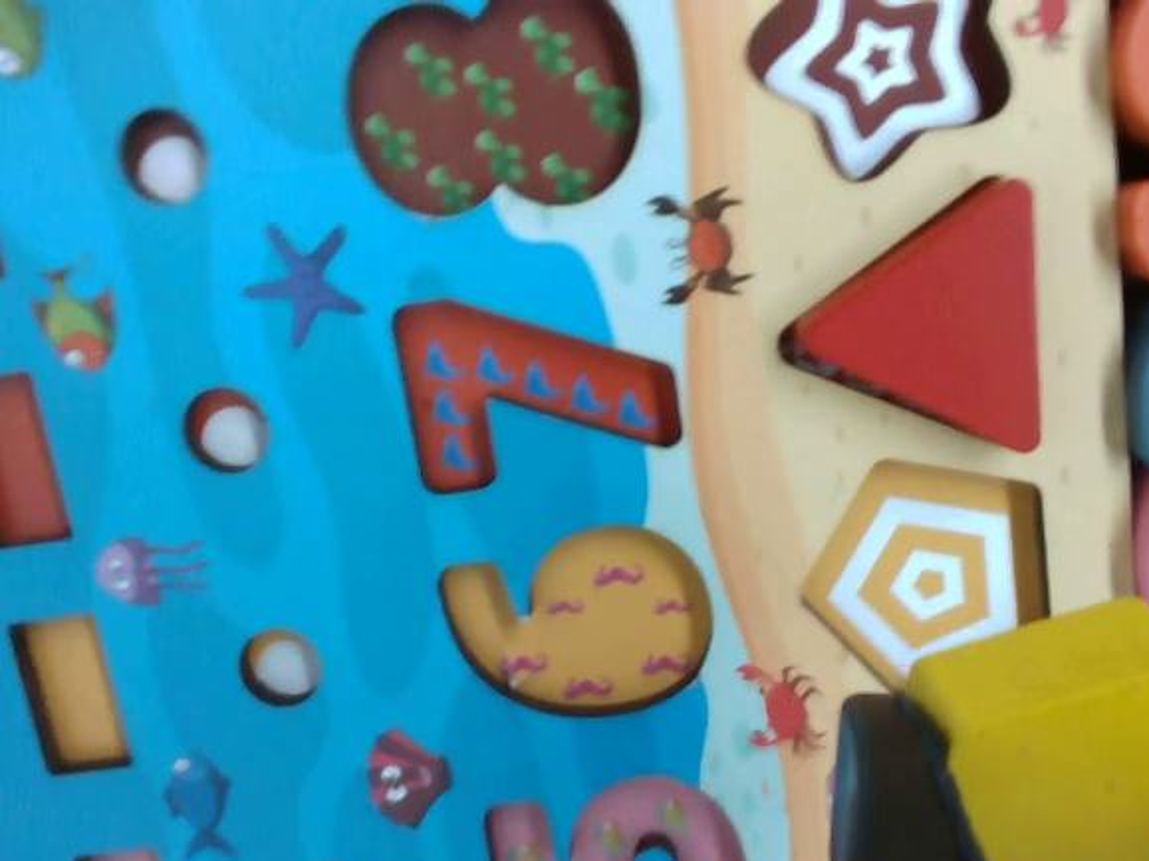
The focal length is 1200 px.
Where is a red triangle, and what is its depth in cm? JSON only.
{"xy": [933, 328], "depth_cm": 15.1}
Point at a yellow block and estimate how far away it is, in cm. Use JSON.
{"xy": [60, 653], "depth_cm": 17.3}
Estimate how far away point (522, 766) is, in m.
0.173
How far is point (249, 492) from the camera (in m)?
0.166
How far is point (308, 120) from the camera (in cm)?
15.5
